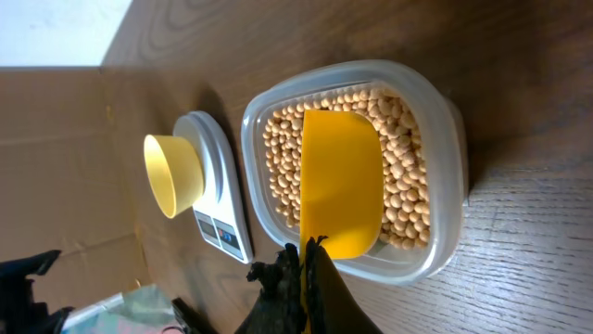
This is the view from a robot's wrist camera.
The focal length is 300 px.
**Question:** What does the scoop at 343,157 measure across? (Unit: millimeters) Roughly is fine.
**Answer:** The scoop at 343,157: about 33 millimeters.

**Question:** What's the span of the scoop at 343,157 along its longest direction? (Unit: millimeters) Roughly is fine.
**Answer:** Around 59 millimeters long.

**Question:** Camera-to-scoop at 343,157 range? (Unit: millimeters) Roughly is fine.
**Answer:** Roughly 118 millimeters from the viewpoint.

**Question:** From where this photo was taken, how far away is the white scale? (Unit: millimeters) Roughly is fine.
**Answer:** The depth is 440 millimeters.

